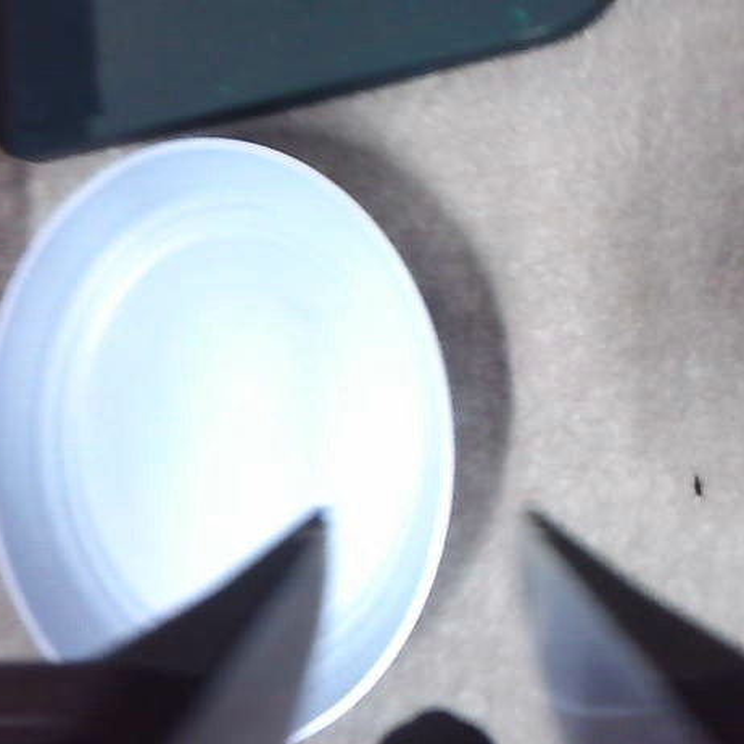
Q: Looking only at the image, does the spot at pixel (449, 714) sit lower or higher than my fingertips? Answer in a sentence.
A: The spot at pixel (449, 714) is lower in the image.
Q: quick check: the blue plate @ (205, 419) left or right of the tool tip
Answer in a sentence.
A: I'd say left.
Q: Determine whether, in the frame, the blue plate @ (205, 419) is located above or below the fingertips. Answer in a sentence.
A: The blue plate @ (205, 419) appears above the fingertips in the frame.
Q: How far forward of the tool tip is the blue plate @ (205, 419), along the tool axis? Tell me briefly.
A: 141 mm.
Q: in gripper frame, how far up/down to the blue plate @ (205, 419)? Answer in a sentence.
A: You'd move 37 mm down.
